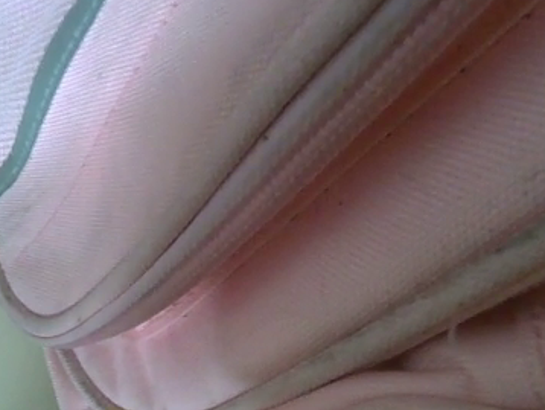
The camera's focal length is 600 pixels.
* **far object pixel 49,401 vs pixel 145,403:** pixel 49,401
* **sensor-to-pixel 544,296 distance (cm):** 7.5
* **depth at pixel 434,406 (cm):** 7.9
* **range to pixel 388,404 (cm):** 8.3
